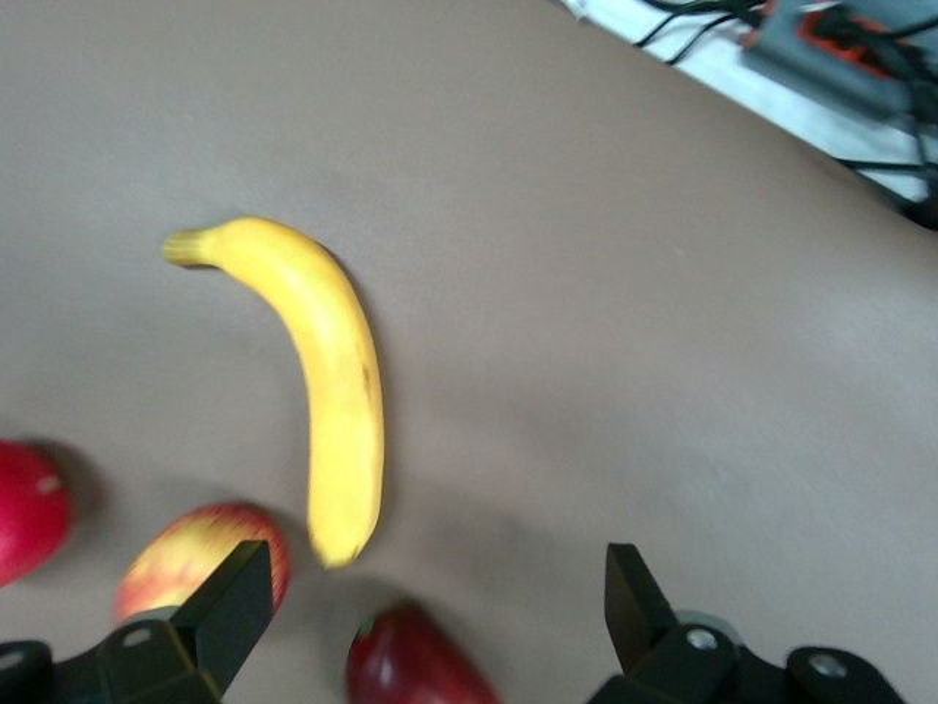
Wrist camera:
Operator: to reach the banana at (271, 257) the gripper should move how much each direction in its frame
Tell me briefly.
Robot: I'd say 8.7cm to the left, 10.1cm up and 11.7cm forward.
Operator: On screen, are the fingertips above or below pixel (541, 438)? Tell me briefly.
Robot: The fingertips appear below pixel (541, 438) in the photo.
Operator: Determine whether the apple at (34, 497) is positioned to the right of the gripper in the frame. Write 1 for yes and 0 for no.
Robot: 0
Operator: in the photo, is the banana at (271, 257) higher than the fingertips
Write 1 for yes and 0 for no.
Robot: 1.
